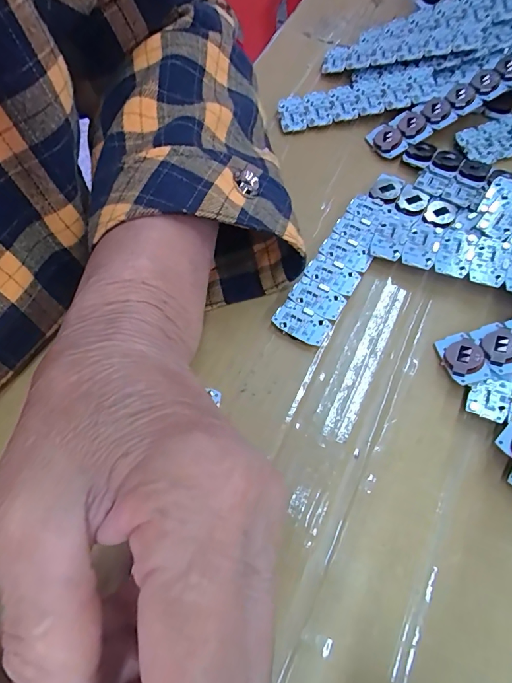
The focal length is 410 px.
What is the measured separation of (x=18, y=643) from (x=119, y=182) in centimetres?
15.8

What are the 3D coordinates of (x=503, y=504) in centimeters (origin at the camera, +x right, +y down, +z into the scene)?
(11.4, 7.5, 18.7)

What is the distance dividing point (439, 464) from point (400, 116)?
0.755 ft

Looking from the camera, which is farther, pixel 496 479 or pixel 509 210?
pixel 509 210

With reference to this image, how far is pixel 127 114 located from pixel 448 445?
0.221 m

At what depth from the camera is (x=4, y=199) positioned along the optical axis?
18.1cm

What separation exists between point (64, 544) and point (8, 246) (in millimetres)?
143

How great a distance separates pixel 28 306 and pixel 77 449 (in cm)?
12.3

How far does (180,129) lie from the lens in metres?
0.187

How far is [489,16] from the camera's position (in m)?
0.289

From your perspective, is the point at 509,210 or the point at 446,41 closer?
the point at 509,210

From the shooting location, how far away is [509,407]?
0.631 feet

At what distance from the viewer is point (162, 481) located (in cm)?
9.1

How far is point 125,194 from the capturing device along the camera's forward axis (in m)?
0.167

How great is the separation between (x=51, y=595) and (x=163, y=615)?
0.114 ft

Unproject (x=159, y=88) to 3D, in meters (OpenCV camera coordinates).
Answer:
(-0.047, -0.122, 0.197)

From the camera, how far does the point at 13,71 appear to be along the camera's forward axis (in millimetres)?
152

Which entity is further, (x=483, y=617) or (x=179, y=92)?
(x=179, y=92)

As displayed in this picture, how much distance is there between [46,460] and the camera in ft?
0.343

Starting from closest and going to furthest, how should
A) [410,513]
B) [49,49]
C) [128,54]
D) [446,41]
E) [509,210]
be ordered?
[49,49] < [410,513] < [128,54] < [509,210] < [446,41]

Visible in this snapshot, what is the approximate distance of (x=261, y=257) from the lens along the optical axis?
0.784 feet

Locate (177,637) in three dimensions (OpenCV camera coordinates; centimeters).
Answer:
(-1.6, 6.0, 8.3)

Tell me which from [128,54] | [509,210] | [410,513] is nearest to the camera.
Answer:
[410,513]
